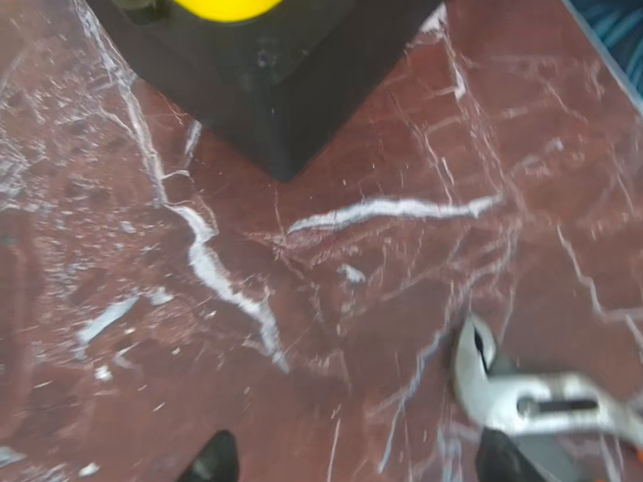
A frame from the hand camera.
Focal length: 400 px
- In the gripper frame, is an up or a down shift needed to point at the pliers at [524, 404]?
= down
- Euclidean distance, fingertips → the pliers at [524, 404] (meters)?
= 0.127
